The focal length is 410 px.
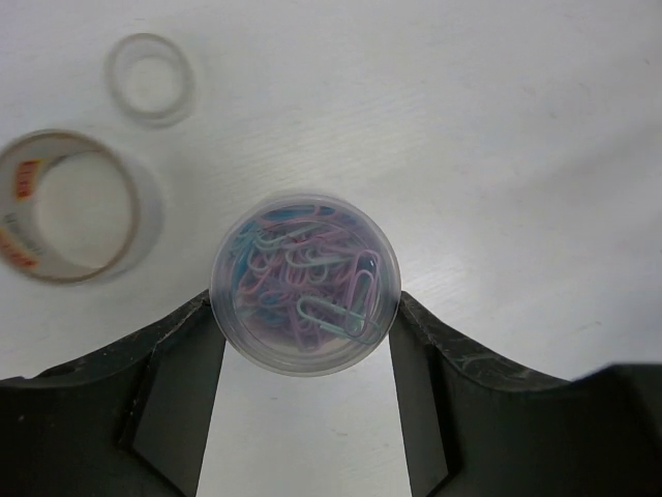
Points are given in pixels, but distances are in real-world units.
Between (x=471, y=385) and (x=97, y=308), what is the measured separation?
263mm

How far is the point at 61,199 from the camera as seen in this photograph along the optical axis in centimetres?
25.6

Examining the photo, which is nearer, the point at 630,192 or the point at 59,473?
the point at 59,473

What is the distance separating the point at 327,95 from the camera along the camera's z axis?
26.8 centimetres

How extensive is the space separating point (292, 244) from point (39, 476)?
83mm

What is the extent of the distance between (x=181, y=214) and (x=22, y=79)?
12.5cm

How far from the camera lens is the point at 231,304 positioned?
127 mm

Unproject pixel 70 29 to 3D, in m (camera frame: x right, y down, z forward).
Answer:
(-0.156, -0.138, 0.248)

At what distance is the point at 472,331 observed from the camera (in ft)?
0.962

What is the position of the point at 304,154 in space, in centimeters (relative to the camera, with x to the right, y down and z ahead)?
(-1.2, -6.5, 27.0)

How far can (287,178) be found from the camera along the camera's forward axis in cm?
27.0

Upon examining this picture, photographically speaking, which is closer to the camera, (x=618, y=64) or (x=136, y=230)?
(x=136, y=230)

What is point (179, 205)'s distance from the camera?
264mm

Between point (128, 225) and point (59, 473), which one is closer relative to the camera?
point (59, 473)

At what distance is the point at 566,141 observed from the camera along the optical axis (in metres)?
0.288

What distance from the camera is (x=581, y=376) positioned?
1.035 ft

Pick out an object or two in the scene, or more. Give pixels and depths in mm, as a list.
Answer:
- tape roll (73, 220): 258 mm

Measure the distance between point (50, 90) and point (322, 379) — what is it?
256 mm
